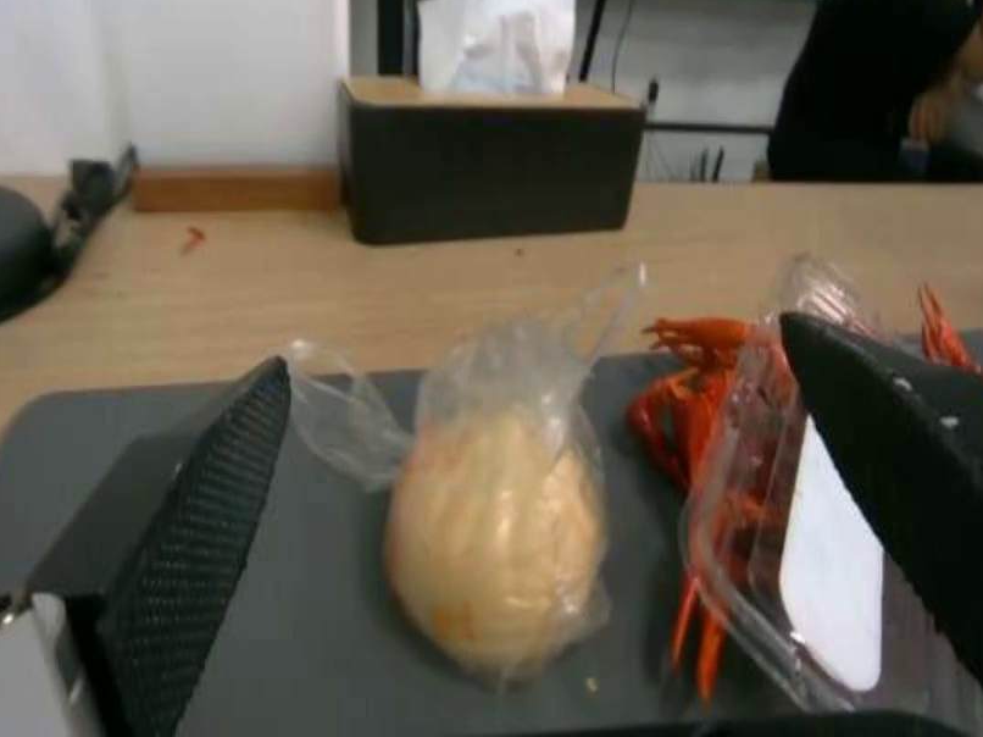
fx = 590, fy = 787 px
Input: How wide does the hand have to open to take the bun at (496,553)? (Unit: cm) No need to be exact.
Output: I'd say 7 cm.
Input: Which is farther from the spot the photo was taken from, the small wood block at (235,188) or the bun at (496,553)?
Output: That's the small wood block.
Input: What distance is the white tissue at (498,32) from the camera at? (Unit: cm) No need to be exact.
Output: 46 cm from the camera.
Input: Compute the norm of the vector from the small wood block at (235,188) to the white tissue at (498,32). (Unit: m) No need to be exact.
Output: They're about 0.22 m apart.
